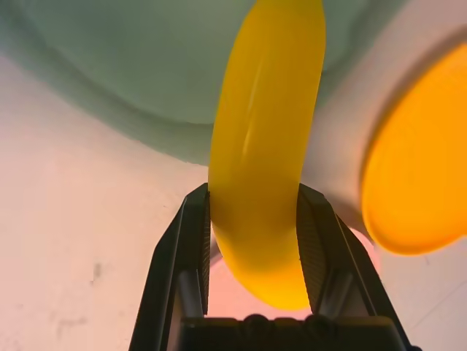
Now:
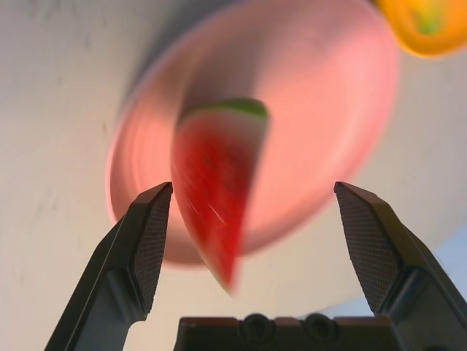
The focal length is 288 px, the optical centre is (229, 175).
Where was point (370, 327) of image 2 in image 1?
on the gripper
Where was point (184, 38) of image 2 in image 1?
hidden
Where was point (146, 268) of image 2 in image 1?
on the gripper
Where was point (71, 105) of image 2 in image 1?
hidden
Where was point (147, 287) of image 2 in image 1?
on the gripper
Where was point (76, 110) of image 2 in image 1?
hidden
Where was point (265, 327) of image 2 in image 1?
on the gripper
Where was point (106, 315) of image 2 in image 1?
on the gripper
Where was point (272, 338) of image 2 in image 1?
on the gripper
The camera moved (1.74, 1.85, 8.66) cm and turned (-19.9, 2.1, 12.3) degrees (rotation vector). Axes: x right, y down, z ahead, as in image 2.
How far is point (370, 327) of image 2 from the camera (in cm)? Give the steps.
In image 1: it moves with the camera, so can't triangulate
Depth ≈ 6.2 cm
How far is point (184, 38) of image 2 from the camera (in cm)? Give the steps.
In image 1: hidden, so can't triangulate
Depth ≈ 12.3 cm
